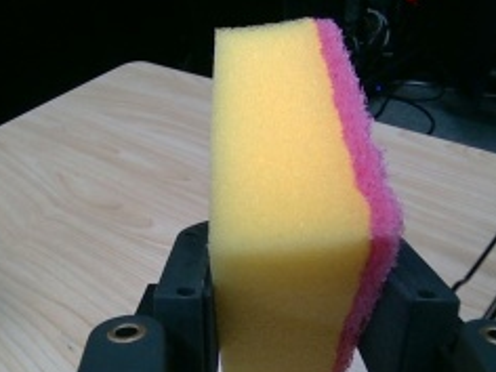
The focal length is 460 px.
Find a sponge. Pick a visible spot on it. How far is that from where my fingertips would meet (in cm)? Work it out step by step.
Where the fingertips would meet: at (285, 272), depth: about 11.2 cm
Sponge: at (303, 204), depth: about 7.5 cm
Forward = object depth - fingertip depth = 7.5 - 11.2 = -3.7 cm
Right of the fingertips: about 0.0 cm
Down from the fingertips: about -1.3 cm
Distance = sqrt(forward^2 + right^2 + down^2) = sqrt((-3.7)^2 + 0.0^2 + (-1.3)^2) = 3.9 cm
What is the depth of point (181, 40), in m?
1.48
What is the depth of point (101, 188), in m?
0.42
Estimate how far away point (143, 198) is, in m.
0.41
